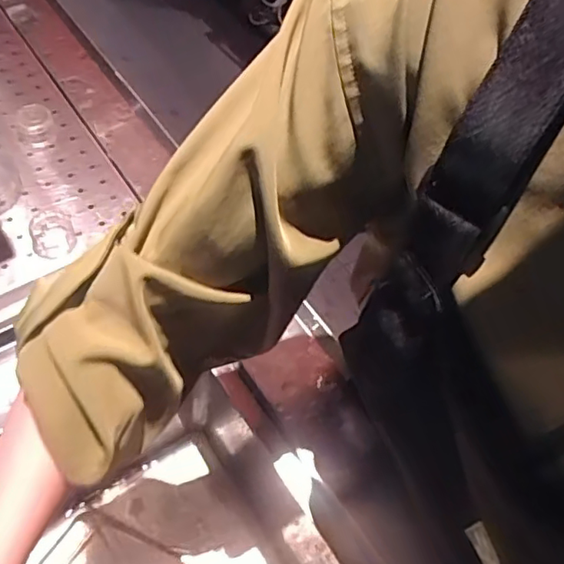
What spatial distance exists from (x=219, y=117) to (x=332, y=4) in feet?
0.25

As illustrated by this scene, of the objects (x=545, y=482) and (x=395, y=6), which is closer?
(x=395, y=6)

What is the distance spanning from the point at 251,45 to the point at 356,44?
199.6 cm

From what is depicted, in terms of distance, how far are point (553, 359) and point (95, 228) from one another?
1.514 feet

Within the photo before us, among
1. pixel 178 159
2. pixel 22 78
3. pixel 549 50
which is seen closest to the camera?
pixel 549 50

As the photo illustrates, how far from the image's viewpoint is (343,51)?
0.750 feet

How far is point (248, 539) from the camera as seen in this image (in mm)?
721

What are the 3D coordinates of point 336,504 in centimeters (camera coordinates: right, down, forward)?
(4.2, 18.3, 49.5)

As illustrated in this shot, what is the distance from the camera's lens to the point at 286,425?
518 mm

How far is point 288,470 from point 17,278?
0.31 m

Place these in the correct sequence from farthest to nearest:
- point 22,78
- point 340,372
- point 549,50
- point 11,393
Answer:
point 22,78
point 340,372
point 11,393
point 549,50

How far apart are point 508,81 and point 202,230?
142mm

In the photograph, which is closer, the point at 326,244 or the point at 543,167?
the point at 543,167

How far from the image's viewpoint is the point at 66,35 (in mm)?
743

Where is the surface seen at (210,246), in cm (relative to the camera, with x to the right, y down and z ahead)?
(-3.6, -1.8, 27.9)

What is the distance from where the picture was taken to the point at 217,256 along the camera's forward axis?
28.3 cm

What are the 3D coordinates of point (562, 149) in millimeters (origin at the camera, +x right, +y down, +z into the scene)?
(94, -46, 207)

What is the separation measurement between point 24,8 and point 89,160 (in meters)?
0.31

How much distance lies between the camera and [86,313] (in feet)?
0.98

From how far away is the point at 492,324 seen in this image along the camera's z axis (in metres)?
0.24

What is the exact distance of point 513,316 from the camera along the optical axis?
0.767 feet

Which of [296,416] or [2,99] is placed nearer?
[296,416]

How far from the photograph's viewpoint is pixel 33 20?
745 mm
